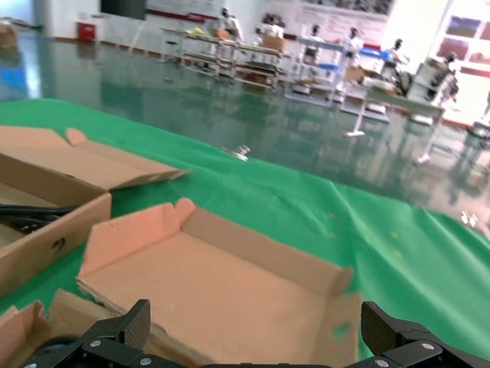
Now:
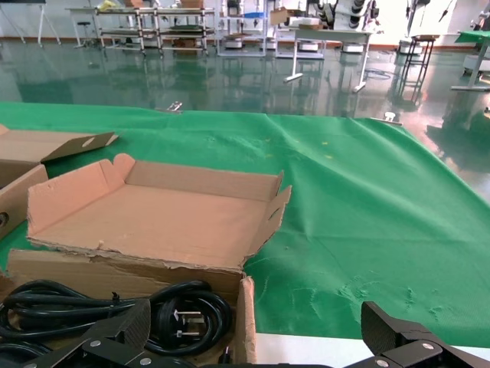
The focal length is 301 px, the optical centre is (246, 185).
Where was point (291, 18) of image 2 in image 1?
[365, 77]
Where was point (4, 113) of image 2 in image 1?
[86, 121]
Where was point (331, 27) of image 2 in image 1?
[404, 95]
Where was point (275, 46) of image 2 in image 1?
[342, 99]
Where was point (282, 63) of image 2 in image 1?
[344, 117]
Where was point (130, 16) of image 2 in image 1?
[213, 45]
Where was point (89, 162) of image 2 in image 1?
[151, 197]
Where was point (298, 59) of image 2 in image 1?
[363, 117]
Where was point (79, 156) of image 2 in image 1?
[143, 186]
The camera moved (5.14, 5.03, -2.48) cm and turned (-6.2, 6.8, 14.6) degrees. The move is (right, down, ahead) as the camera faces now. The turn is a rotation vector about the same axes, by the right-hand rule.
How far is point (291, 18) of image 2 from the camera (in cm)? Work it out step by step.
In image 1: (365, 77)
Lens distortion: small
Corrected for the turn = (365, 77) rotated by (6.2, -6.8, -14.6) degrees = (295, 20)
Shift in x = 295 - 291 = 4 px, too small to triangulate
Estimated depth ≈ 304.3 cm
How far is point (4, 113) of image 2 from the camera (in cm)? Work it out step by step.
In image 1: (86, 121)
Lens distortion: small
Corrected for the turn = (86, 121) rotated by (6.2, -6.8, -14.6) degrees = (16, 132)
Shift in y = 132 - 113 = 19 px
Pixels from centre = 132 - 185 = -53 px
Depth = (focal length * move down - pixels from centre * move ahead) / shift = (301 * 5.03 - (-53) * (-2.48)) / 19 = (1514.03 - 131.44) / 19 = 1382.59 / 19 = 72.8 cm
